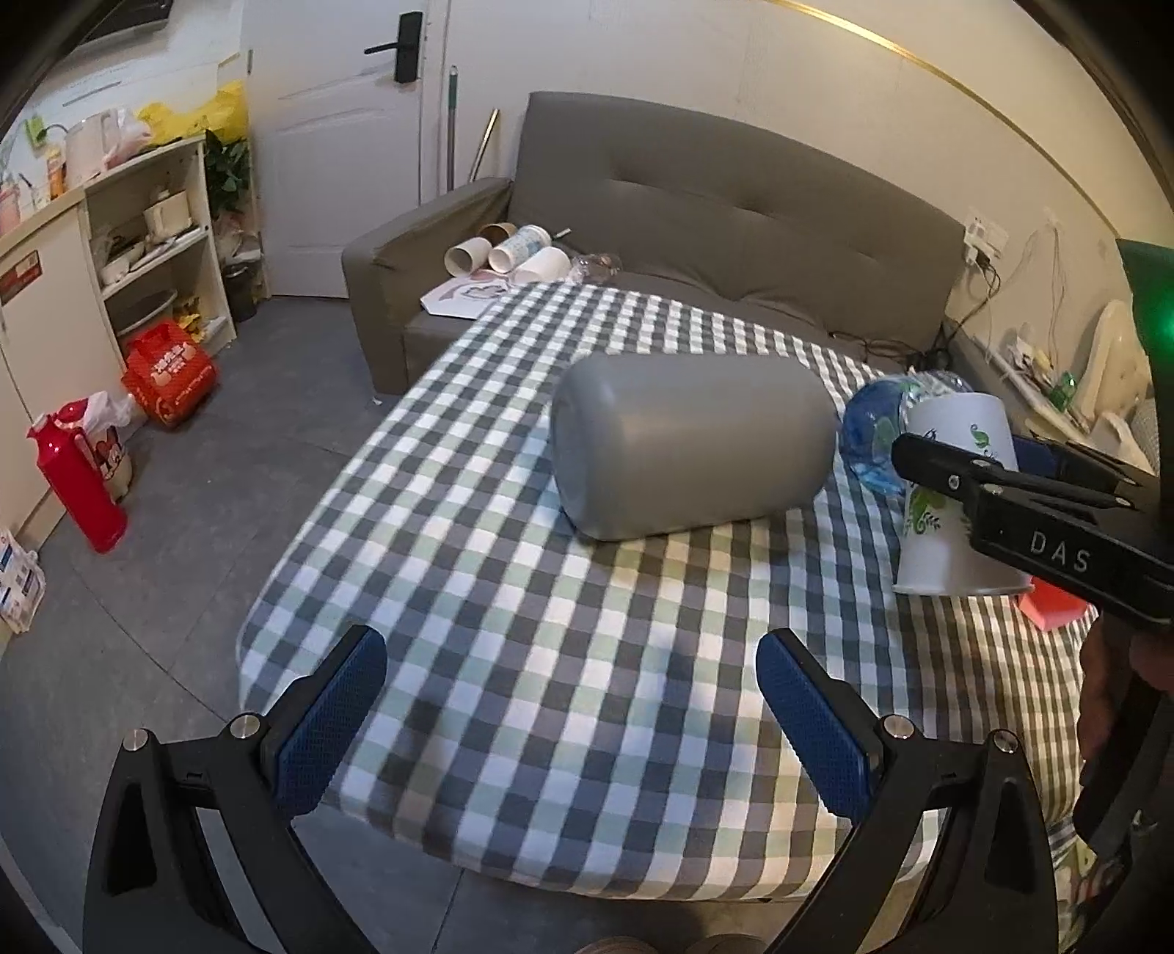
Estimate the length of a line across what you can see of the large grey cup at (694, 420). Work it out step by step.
Real size ≈ 6.5 cm
Opposite edges: (694, 354), (694, 528)
Size in the image = 528 - 354 = 174 px
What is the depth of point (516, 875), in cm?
10.0
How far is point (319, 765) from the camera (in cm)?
6.5
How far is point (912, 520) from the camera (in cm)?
13.5
